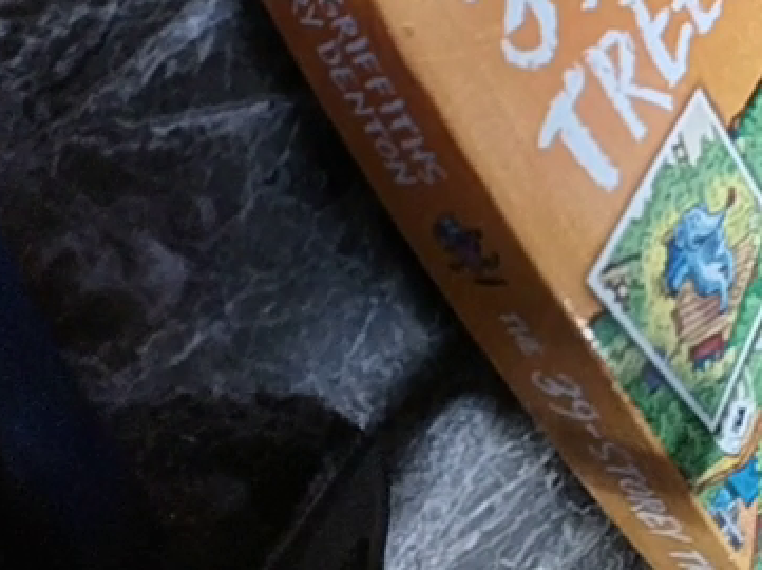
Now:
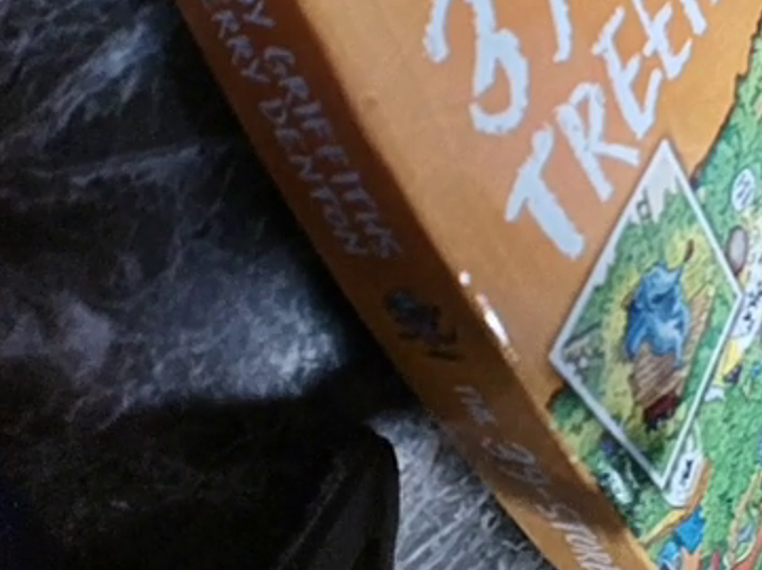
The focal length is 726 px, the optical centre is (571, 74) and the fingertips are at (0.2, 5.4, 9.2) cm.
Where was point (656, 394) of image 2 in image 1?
[701, 334]
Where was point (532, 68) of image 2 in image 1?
[561, 13]
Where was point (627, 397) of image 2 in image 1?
[671, 333]
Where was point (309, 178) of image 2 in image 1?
[361, 113]
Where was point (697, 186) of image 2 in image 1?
[736, 137]
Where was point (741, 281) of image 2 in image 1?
out of view
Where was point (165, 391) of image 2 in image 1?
[235, 329]
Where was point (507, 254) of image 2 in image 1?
[542, 178]
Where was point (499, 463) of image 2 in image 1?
[549, 400]
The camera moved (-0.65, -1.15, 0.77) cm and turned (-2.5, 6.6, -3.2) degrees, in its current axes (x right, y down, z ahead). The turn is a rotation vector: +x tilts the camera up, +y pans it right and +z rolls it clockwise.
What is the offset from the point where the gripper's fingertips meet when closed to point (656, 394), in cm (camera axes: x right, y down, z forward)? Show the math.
Same point in image 1: (701, 334)
Lens distortion: too large to triangulate
Depth ≈ 10.1 cm
Right of the camera ≈ 1.3 cm
Down from the camera ≈ 4.8 cm
Offset = (right, down, depth) - fingertips = (1.3, 4.8, 10.1) - (0.2, 5.4, 9.2) = (1.1, -0.6, 0.9) cm
Between the fingers? maybe
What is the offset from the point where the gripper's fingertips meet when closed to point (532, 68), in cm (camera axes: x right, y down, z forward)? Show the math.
Same point in image 1: (561, 13)
Lens distortion: small
Corrected for the turn = (561, 13) rotated by (2.5, -6.6, 3.2) degrees = (481, -23)
Parallax in y = -23 - 68 = -91 px
Pixels from centre = -23 - 74 = -97 px
Depth = (focal length × move down - pixels from centre × move ahead) / parallax = (726 × (-1.15) - (-97) × 0.77) / (-91) = (-834.9 - (-74.69)) / (-91) = -760.21 / (-91) = 8.4 cm
Right of the camera = (x - centre x) × depth / focal length = (532 - 571) × 8.4 / 726 = -0.5 cm
Down from the camera = (y - centre y) × depth / focal length = (68 - 74) × 8.4 / 726 = -0.1 cm
Offset = (right, down, depth) - fingertips = (-0.5, -0.1, 8.4) - (0.2, 5.4, 9.2) = (-0.7, -5.5, -0.8) cm
Between the fingers? no
